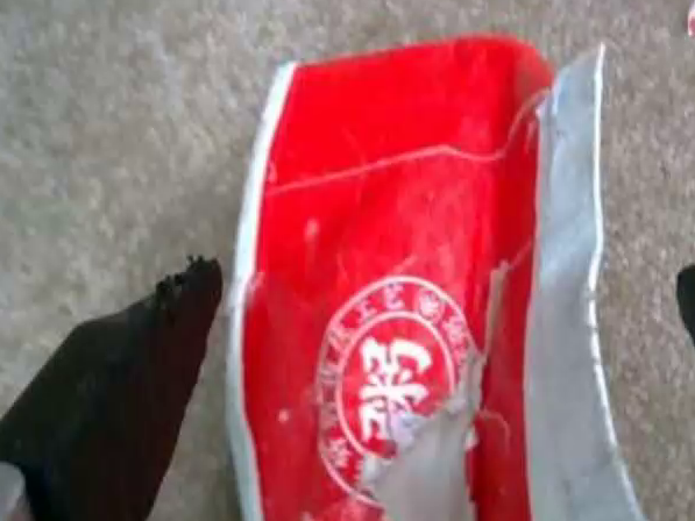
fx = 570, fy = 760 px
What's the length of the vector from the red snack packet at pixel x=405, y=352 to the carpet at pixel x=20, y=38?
153 millimetres
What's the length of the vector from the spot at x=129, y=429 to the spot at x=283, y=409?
44 millimetres
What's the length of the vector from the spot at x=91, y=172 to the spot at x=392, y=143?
94 millimetres
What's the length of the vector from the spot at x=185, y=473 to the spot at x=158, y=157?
73 millimetres
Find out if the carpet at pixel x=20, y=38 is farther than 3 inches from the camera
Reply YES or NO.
YES
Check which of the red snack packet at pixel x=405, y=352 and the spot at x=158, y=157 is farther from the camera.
The spot at x=158, y=157
